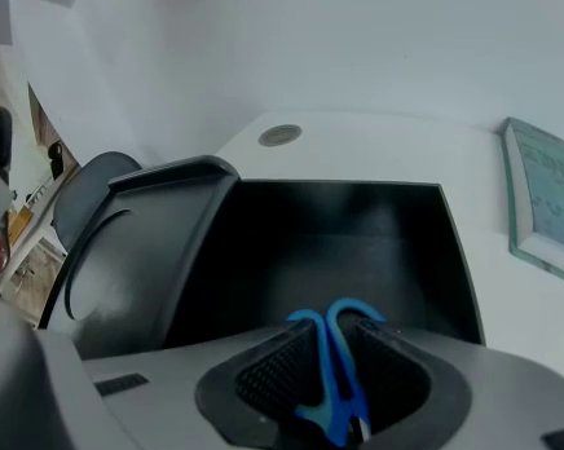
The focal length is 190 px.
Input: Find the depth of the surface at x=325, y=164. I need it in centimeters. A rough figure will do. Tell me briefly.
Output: The surface at x=325, y=164 has a depth from the camera of 22cm.
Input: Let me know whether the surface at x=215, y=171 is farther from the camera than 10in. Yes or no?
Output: No.
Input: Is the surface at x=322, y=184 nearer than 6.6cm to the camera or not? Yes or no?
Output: No.
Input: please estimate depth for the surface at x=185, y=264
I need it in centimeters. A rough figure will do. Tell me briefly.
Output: The distance from the camera to the surface at x=185, y=264 is 9cm.
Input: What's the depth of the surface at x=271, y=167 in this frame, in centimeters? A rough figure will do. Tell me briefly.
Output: The camera is separated from the surface at x=271, y=167 by 25cm.
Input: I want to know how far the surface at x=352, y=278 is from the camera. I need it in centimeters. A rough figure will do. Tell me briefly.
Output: The range from the camera to the surface at x=352, y=278 is 12cm.
